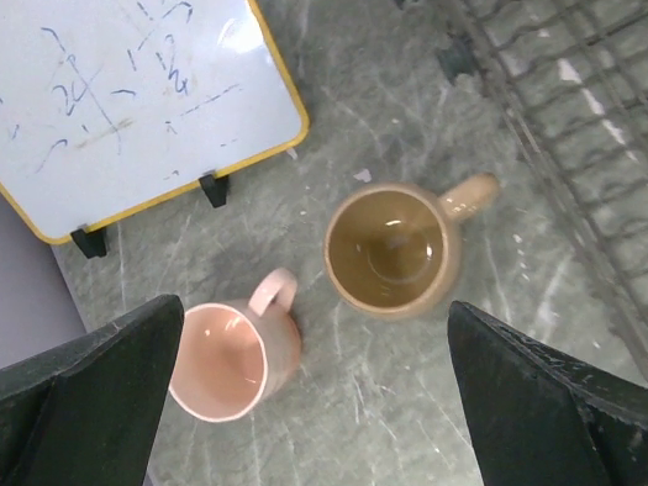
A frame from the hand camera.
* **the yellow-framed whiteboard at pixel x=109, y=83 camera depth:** 39.7 cm
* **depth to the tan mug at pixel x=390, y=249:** 40.6 cm
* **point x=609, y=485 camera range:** 7.3 cm
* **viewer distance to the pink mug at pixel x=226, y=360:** 43.1 cm
